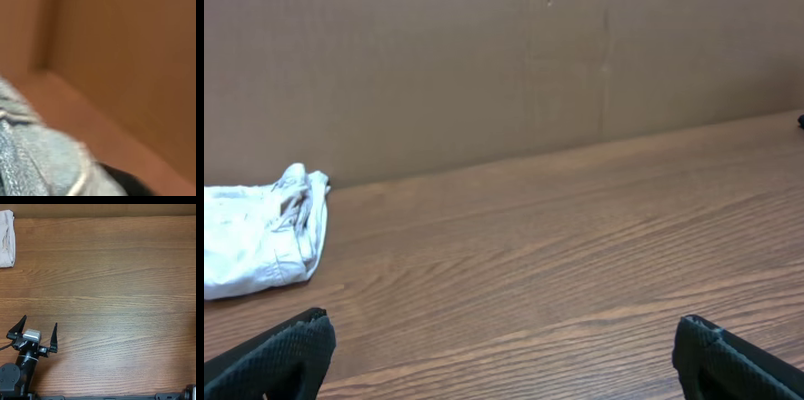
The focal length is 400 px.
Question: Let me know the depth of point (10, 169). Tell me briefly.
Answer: About 3.3 in.

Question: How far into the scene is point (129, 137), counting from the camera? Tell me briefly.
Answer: Its depth is about 23.2 in.

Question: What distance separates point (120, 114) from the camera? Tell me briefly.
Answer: 23.3 in.

